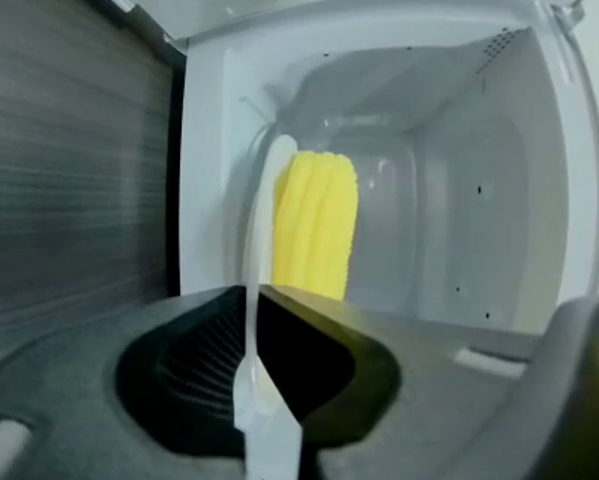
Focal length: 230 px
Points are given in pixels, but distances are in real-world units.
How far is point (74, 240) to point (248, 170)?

4.1 inches

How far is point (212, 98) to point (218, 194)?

2.1 inches

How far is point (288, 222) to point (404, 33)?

5.1 inches

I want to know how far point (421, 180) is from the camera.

12.2 inches

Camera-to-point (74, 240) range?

2.7 inches

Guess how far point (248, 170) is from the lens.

5.3 inches

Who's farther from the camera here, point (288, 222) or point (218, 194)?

point (288, 222)

